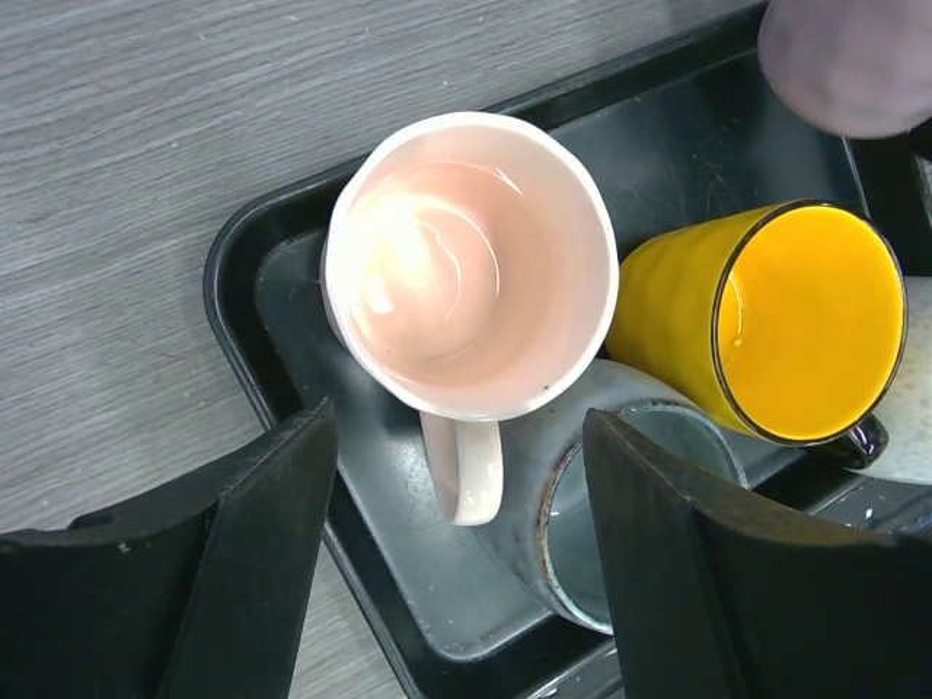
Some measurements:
Horizontally in the frame, is the black tray at [677, 127] to the right or left of the hand?
A: left
B: right
Answer: B: right
If only the gripper can move, must it move right to line up with the yellow cup at [765, 312]?
A: Yes
B: No
Answer: A: Yes
In the wrist camera image, which vertical direction is the black tray at [677, 127] from the yellow cup at [765, 312]? Select down or up.
A: down
B: up
Answer: B: up
